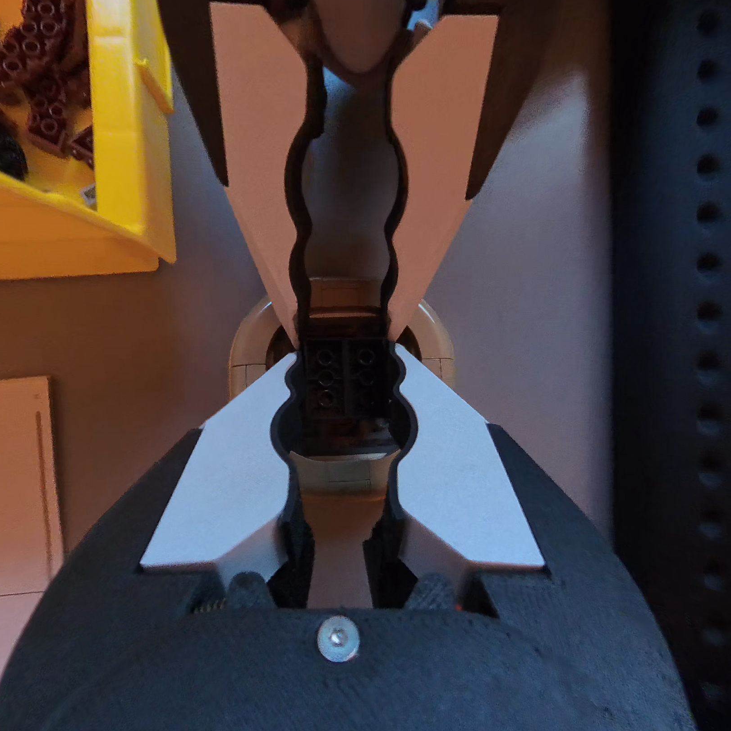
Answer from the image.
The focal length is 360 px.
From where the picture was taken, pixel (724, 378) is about 16 centimetres away.
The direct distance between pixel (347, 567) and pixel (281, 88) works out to 18 centimetres.
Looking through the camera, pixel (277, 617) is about 5 centimetres away.
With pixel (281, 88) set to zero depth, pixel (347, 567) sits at 6 centimetres.
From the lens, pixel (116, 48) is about 12 centimetres away.
